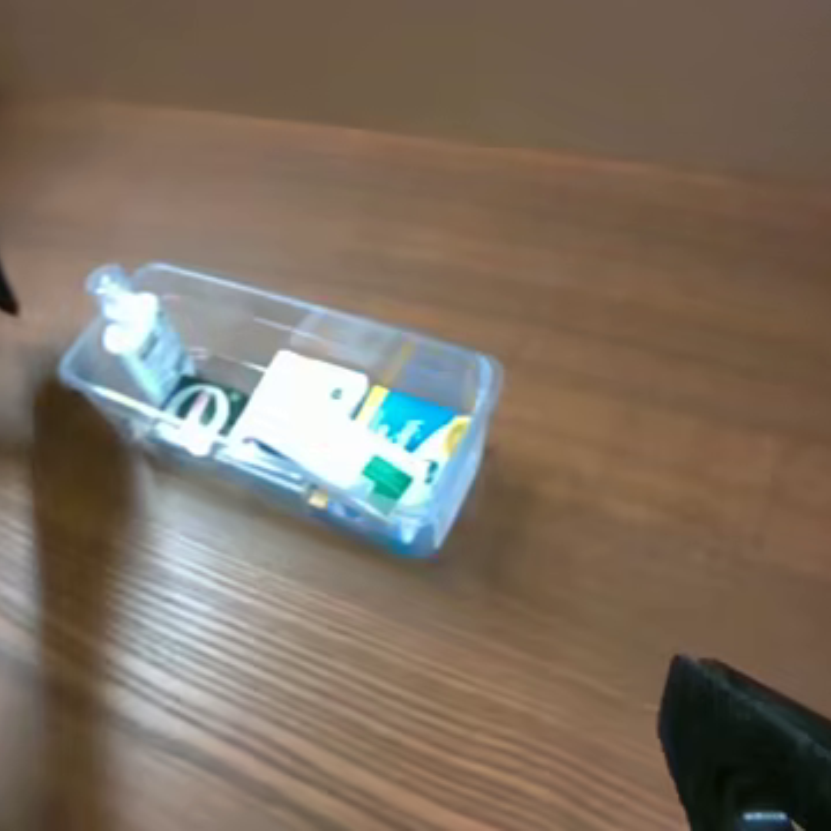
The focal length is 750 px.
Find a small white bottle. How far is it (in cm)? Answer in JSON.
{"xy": [139, 338], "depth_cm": 58.3}
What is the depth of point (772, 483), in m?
0.526
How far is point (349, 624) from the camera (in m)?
0.521
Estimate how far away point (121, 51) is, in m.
0.886
